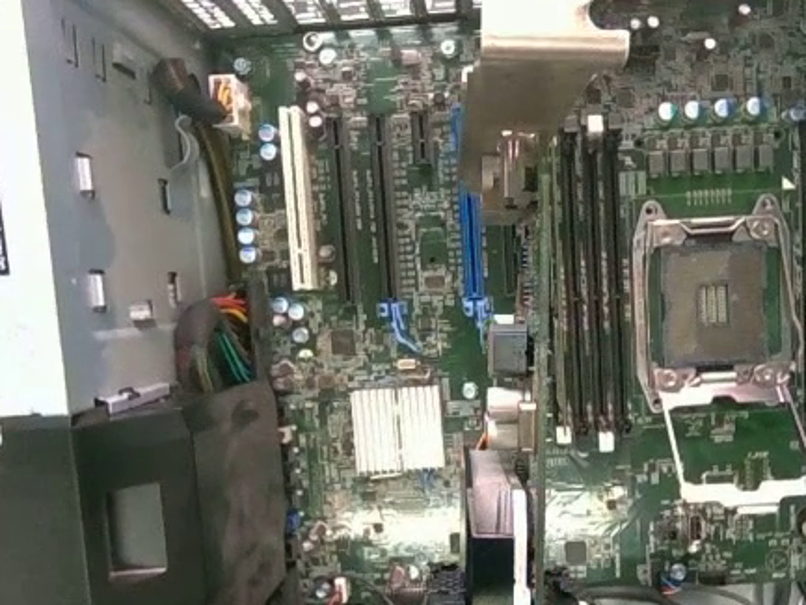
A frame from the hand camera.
Q1. Suppose the length of the heatsink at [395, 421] minus the length of the CPU socket came out above zero. Must something have gone wrong?
A1. yes

Q2. After spinning the image a half circle, would the CPU socket lie right or left of centre?
A2. left

Q3. If a short strip of tape had to go all the way around its width, which is it more likely to reach around, the heatsink or the CPU socket?
A3. the heatsink

Q4. Turn the image a quarter turn counterclockwise. Which of the CPU socket or the heatsink would then be further left?
A4. the CPU socket

Q5. If the picture were gradually cropped from its left side, which of the CPU socket or the heatsink would survive longer?
A5. the CPU socket

